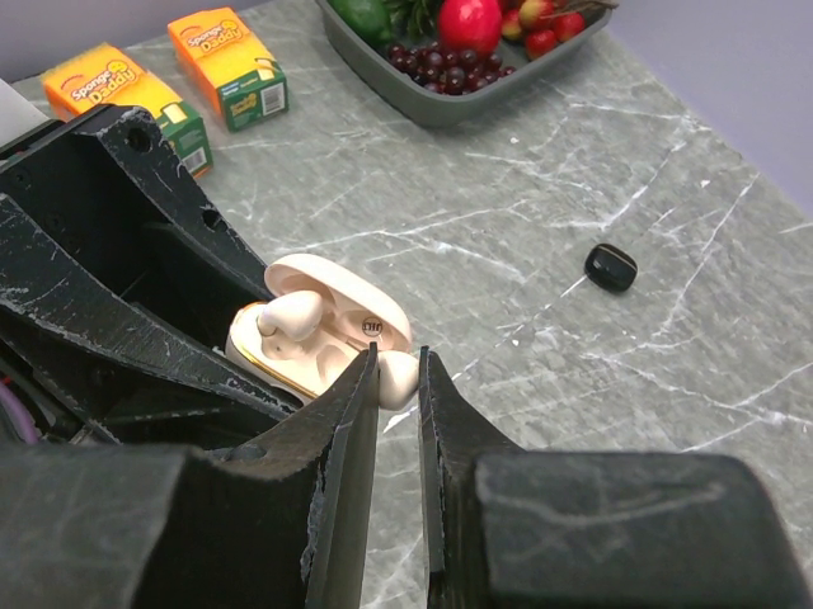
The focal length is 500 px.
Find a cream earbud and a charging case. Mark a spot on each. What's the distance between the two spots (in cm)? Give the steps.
Cream earbud: pixel (396, 364), depth ≈ 15.1 cm
Charging case: pixel (362, 316), depth ≈ 16.1 cm
Difference across the image ≈ 1.8 cm
Depth difference = 16.1 − 15.1 = 1.0 cm
Total distance = √(difference across the image² + depth difference²) = √(1.8² + 1.0²) = 2.1 cm
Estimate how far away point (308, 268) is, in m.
0.16
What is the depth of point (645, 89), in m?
0.68
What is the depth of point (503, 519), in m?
0.03
